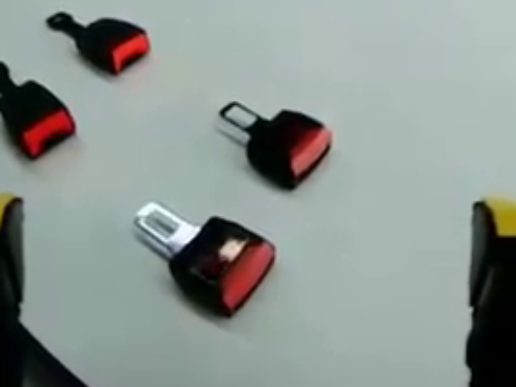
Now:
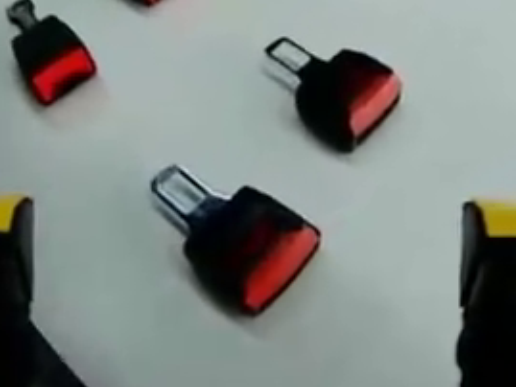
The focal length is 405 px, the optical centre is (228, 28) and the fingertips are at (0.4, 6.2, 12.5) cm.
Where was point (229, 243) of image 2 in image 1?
[204, 259]
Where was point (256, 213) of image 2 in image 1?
[224, 235]
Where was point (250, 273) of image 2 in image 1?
[224, 279]
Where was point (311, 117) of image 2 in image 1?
[259, 164]
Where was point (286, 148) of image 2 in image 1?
[240, 188]
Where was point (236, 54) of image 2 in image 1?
[194, 116]
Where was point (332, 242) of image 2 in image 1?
[285, 257]
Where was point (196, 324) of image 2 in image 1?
[178, 329]
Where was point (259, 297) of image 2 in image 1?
[233, 300]
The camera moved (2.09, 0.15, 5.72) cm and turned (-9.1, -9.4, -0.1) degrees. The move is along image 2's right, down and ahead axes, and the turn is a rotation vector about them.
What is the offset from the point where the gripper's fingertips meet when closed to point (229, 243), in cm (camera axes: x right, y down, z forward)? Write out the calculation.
Same point in image 1: (204, 259)
Lens distortion: too large to triangulate
Estimated depth ≈ 15.7 cm
Right of the camera ≈ 0.0 cm
Down from the camera ≈ 9.3 cm
Offset = (right, down, depth) - fingertips = (0.0, 9.3, 15.7) - (0.4, 6.2, 12.5) = (-0.4, 3.1, 3.2) cm
Between the fingers? no
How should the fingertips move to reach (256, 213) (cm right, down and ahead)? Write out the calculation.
Same point in image 1: (224, 235)
Lens distortion: too large to triangulate
Estimated depth ≈ 16.5 cm
Right of the camera ≈ 1.2 cm
Down from the camera ≈ 8.1 cm
Offset = (right, down, depth) - fingertips = (1.2, 8.1, 16.5) - (0.4, 6.2, 12.5) = (0.8, 1.9, 4.0) cm
Between the fingers? no
